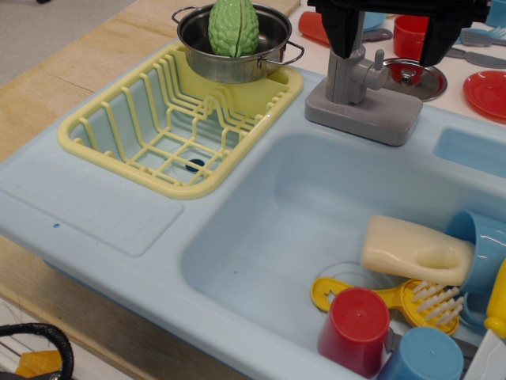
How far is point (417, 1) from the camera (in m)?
0.271
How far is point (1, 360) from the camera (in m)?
0.266
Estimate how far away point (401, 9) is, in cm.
27.7
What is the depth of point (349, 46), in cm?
31.2
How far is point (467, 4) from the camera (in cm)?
26.4
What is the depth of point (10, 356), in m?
0.268
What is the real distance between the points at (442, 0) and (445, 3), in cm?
0.3
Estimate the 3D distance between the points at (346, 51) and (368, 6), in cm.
3.7
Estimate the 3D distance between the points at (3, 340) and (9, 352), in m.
0.009
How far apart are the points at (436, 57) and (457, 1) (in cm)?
4.0
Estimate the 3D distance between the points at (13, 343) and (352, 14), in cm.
27.3
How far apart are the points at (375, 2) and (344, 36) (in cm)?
2.9
